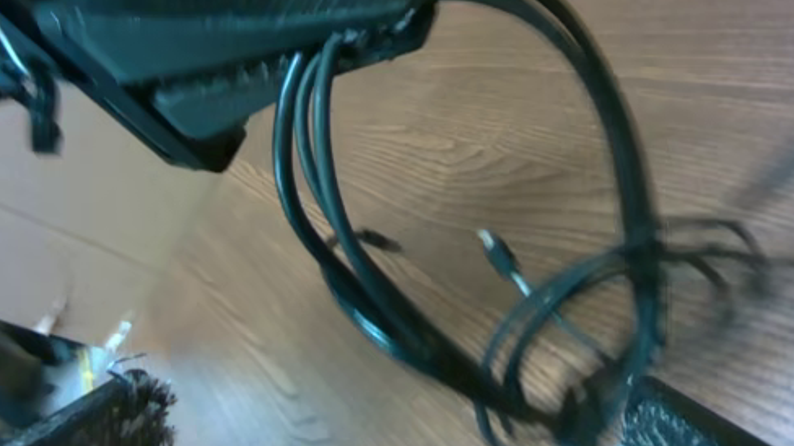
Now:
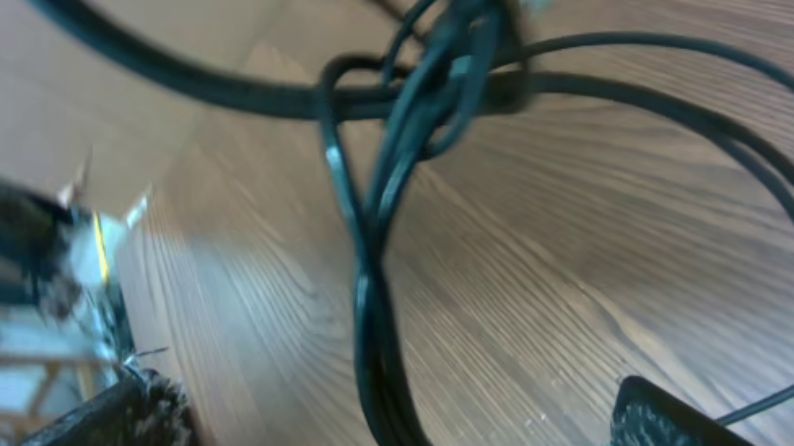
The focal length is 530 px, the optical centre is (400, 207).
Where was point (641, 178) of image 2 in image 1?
[592, 235]
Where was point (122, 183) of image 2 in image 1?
[104, 308]
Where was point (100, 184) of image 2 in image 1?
[82, 313]
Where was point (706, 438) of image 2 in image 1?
on the gripper
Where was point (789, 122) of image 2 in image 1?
[714, 166]
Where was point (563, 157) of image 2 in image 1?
[519, 226]
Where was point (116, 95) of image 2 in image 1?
[96, 221]
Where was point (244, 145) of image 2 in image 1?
[222, 256]
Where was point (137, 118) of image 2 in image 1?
[117, 241]
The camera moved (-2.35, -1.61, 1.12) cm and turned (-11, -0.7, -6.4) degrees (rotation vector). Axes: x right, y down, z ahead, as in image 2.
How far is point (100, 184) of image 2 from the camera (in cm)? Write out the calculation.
In image 1: (82, 313)
Lens distortion: small
With the camera's turn undone = (82, 313) rotated by (11, 0.7, 6.4) degrees = (91, 175)
Parallax in x = 91 - 100 = -9 px, too small to triangulate
Estimated depth: about 82.0 cm
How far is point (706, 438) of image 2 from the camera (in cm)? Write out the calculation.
In image 1: it moves with the camera, so can't triangulate
Estimated depth: about 6.9 cm
